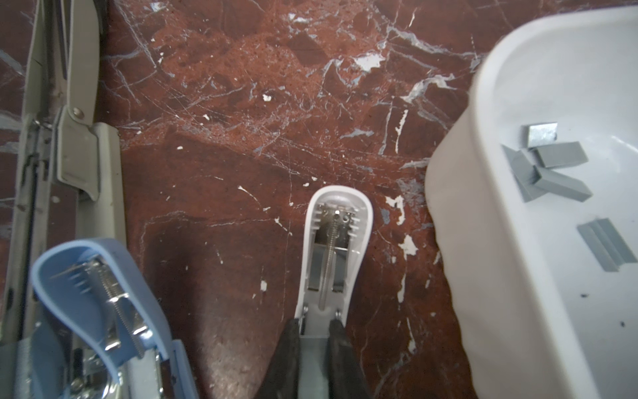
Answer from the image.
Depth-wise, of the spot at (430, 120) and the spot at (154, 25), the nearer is the spot at (430, 120).
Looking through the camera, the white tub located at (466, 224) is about 89 mm away.
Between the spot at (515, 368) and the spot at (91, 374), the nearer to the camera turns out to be the spot at (515, 368).
